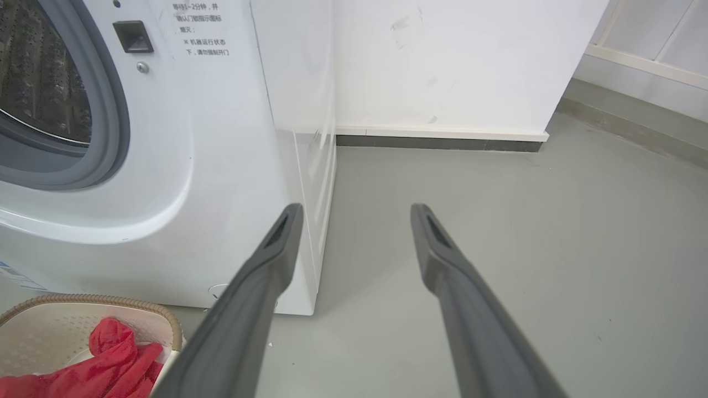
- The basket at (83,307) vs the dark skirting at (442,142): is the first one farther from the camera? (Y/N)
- N
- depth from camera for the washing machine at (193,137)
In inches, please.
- About 9.2 inches
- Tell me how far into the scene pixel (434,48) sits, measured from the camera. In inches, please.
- About 27.7 inches
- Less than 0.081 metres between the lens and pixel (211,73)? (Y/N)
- N
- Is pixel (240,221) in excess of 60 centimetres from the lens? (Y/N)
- N
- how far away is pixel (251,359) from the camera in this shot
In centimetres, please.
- About 6.3 centimetres
